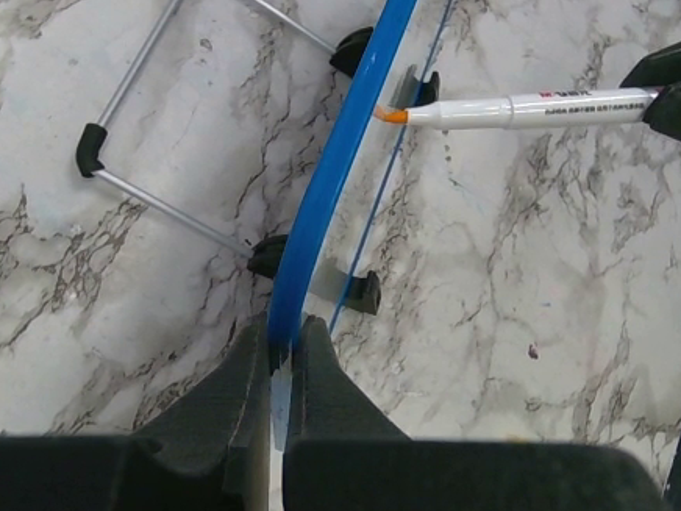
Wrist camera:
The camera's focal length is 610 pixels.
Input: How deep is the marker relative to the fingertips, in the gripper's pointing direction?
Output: Around 5.9 centimetres
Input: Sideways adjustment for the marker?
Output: Right 7.1 centimetres
